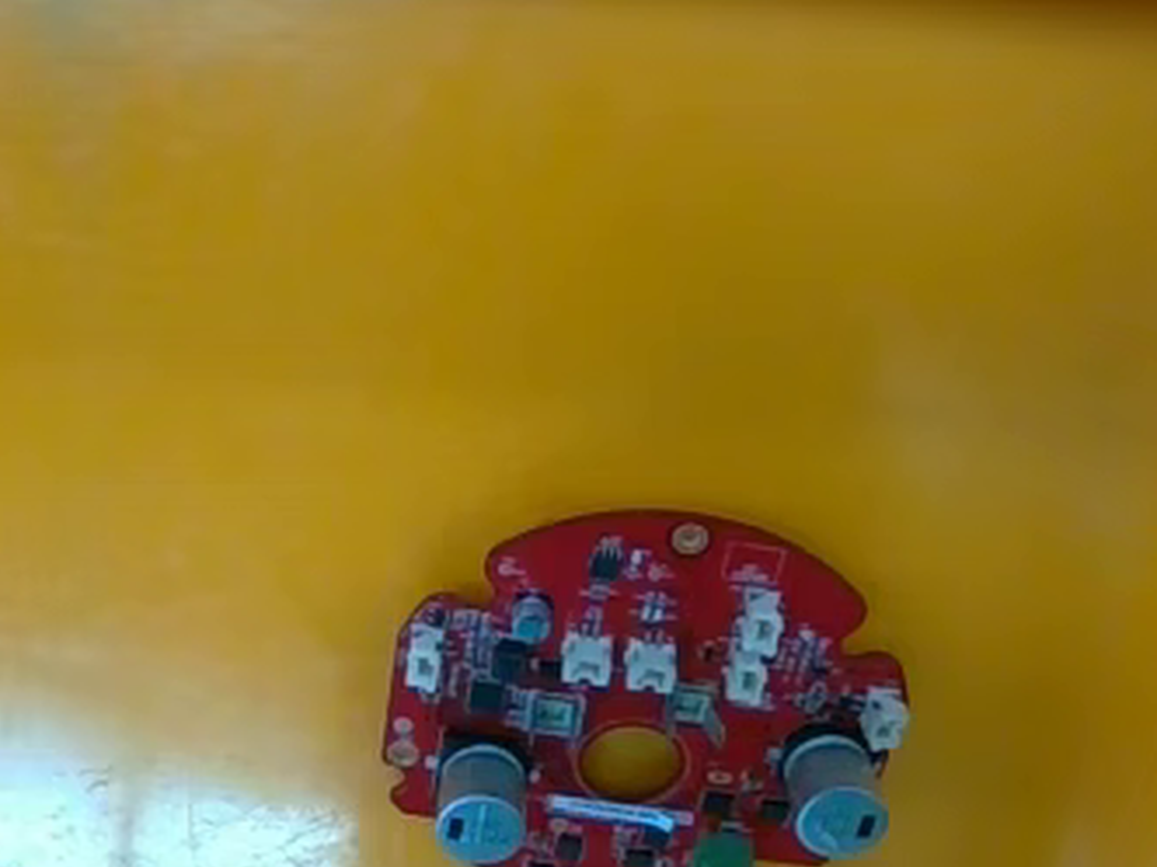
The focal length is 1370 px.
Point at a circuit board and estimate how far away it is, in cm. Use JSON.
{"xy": [733, 652], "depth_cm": 23.6}
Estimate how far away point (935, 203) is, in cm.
22.0
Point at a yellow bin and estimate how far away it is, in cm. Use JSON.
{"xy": [158, 74], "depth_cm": 21.5}
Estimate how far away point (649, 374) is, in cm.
23.1
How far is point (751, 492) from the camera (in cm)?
23.9
